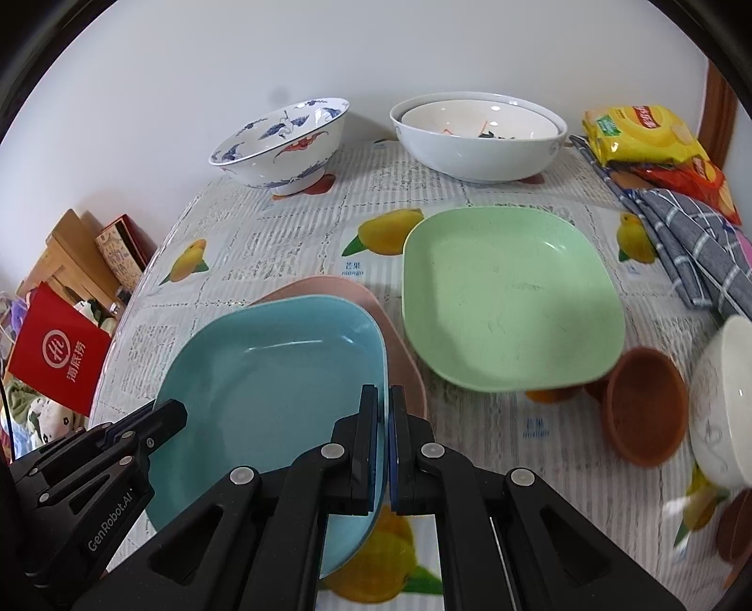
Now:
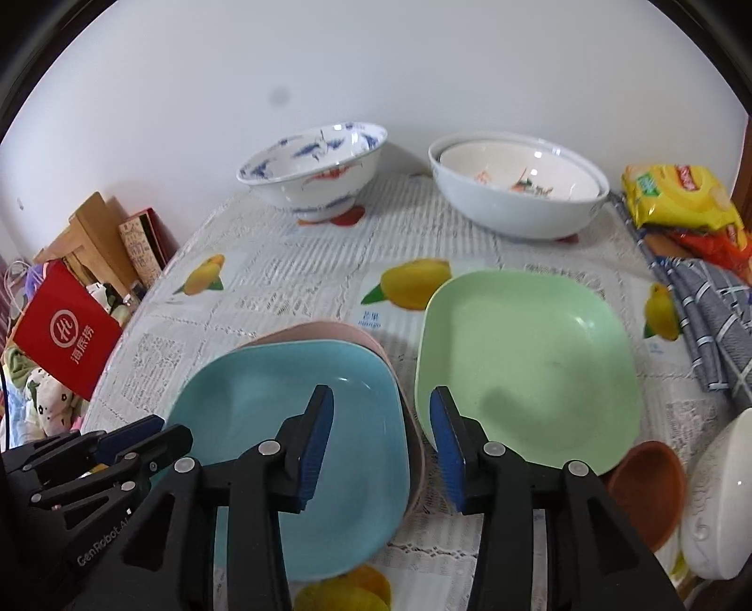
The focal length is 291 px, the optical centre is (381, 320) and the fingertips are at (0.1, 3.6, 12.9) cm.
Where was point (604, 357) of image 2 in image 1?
[582, 278]
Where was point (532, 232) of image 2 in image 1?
[497, 176]
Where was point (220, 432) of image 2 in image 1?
[214, 400]
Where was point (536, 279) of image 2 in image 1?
[506, 212]
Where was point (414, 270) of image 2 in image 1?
[388, 219]
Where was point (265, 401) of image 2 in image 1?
[256, 364]
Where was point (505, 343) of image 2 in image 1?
[483, 273]
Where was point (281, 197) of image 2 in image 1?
[254, 174]
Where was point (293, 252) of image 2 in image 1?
[271, 223]
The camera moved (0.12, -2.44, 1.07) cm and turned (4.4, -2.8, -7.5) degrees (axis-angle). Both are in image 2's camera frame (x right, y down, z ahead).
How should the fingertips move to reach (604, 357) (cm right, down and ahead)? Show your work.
Same point in image 1: (582, 278)
Lens distortion: too large to triangulate
Estimated depth ~ 16.6 cm
Right of the camera ~ 16.4 cm
Down from the camera ~ 2.7 cm
From the fingertips = (right, down, depth) - fingertips = (16.4, 2.7, 16.6) - (0.1, 3.6, 12.9) = (16.3, -0.9, 3.7) cm
Between the fingers? no
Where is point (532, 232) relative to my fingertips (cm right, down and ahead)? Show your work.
Same point in image 1: (497, 176)
Lens distortion: too large to triangulate
Estimated depth ~ 22.5 cm
Right of the camera ~ 13.4 cm
Down from the camera ~ -7.8 cm
From the fingertips = (right, down, depth) - fingertips = (13.4, -7.8, 22.5) - (0.1, 3.6, 12.9) = (13.3, -11.4, 9.6) cm
Between the fingers? no
